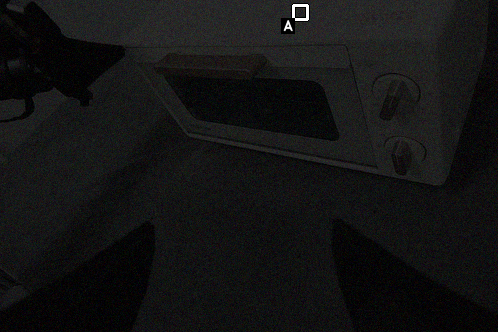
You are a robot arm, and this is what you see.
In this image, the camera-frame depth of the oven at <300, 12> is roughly thirty-three centimetres.
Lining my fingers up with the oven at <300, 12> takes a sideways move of five centimetres to the right.
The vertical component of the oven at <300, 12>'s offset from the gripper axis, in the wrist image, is six centimetres up.
